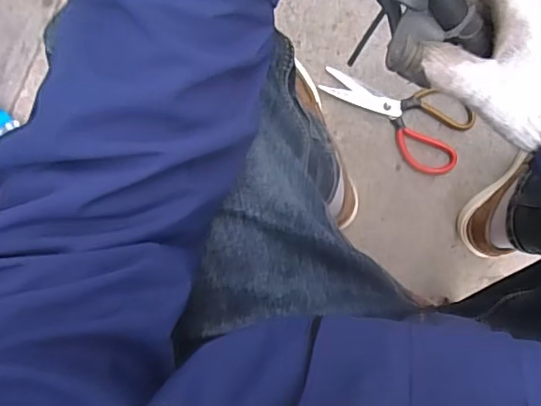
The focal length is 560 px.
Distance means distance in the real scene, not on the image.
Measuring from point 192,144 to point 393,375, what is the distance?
0.153 meters

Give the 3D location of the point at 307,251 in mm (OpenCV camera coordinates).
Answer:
(31, 35, 428)

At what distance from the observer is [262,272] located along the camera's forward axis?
0.411m

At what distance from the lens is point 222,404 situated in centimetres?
26.5

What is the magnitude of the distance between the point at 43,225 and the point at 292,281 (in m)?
0.183

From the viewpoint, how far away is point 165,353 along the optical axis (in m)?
0.316

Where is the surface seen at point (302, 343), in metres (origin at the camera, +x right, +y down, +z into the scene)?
(0.017, 0.065, 0.270)

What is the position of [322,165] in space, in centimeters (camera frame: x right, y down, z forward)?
(6.2, -4.3, 63.5)

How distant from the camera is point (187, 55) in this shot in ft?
0.901

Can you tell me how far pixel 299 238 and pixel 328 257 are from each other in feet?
0.133

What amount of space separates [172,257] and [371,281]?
199 millimetres

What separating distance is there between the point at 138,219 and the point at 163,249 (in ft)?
0.070

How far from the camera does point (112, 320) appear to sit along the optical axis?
0.971 ft

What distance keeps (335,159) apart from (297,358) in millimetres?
442

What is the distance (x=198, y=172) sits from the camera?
0.320 m

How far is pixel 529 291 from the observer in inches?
17.95

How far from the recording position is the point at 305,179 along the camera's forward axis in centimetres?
42.1

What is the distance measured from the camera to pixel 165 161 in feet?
0.983
